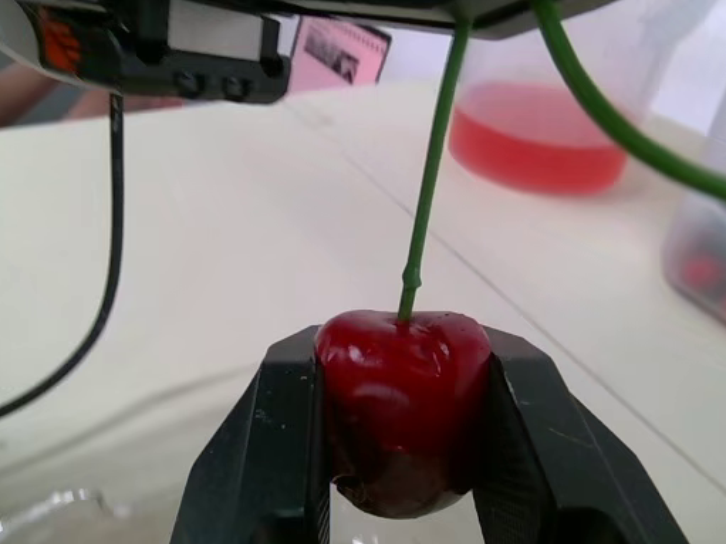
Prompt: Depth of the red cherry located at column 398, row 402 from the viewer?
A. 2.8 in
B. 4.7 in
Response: A. 2.8 in

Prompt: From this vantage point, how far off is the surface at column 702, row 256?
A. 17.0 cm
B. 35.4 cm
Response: B. 35.4 cm

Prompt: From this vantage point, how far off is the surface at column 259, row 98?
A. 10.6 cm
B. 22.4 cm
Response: A. 10.6 cm

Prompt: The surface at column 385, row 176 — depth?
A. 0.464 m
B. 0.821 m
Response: A. 0.464 m

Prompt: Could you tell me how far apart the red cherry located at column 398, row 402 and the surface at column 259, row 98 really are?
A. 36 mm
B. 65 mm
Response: B. 65 mm

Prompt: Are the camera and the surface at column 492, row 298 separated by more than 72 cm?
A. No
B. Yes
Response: A. No

